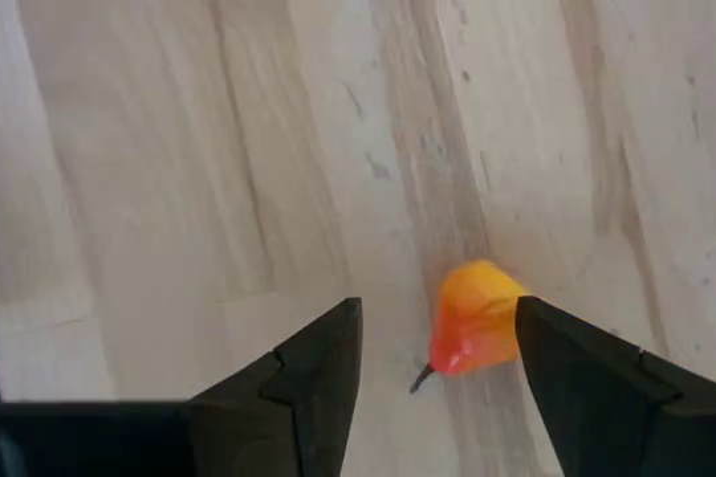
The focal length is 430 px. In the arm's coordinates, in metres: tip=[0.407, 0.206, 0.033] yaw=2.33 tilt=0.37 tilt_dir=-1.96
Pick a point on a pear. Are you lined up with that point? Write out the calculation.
Pear: at (475, 318)
Where the gripper would land: (441, 303)
Offset right in the image ≈ 0.009 m
Offset up in the image ≈ -0.003 m
Image right, in the arm's axes = (cos(yaw), sin(yaw)) = (cos(2.33), sin(2.33)) = (-0.688, 0.725)
Image up, in the arm's axes = (-sin(yaw), cos(yaw)) = (-0.725, -0.688)
Move = offset right · image right + offset up · image up = 0.009 · (-0.688, 0.725) + (-0.003) · (-0.725, -0.688) = (-0.004, 0.009) m
Target = tip + move = (0.407, 0.206) + (-0.004, 0.009) = (0.403, 0.215) m
Length of the move = √((-0.004)² + 0.009²) = 0.010 m
Lined up (within 0.02 m)? 0.010 < 0.02, so yes
